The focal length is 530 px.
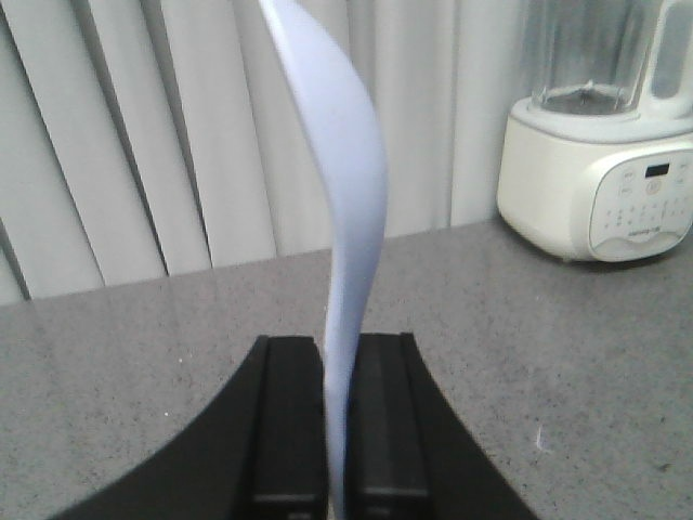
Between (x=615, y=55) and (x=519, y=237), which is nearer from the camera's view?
(x=615, y=55)

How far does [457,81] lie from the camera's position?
725 mm

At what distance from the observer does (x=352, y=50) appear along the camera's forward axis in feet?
2.235

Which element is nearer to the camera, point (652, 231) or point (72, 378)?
point (72, 378)

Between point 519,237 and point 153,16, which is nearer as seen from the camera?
point 153,16

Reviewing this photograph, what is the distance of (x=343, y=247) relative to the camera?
9.4 cm

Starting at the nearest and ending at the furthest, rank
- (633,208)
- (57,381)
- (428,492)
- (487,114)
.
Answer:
(428,492)
(57,381)
(633,208)
(487,114)

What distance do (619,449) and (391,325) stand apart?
9.87 inches

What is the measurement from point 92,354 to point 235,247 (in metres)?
0.228

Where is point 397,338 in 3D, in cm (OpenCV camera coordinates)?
(1.3, 2.0, 10.8)

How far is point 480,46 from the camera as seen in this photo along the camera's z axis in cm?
69.6

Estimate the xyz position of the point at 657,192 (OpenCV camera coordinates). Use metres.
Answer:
(0.375, -0.053, 0.626)

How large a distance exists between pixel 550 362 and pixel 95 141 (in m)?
0.564

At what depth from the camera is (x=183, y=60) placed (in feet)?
2.017

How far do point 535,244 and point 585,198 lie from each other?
0.107 m

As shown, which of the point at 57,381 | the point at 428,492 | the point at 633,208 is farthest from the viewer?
the point at 633,208

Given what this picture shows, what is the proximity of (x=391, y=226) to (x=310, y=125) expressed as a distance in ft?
2.298

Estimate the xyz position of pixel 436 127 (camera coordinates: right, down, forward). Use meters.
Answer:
(0.144, -0.155, 0.752)

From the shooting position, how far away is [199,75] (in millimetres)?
629

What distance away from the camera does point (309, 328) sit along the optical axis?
62.3cm

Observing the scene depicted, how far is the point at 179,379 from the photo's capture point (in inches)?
22.33

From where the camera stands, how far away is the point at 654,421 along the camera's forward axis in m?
0.473

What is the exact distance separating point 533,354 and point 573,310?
0.318 feet
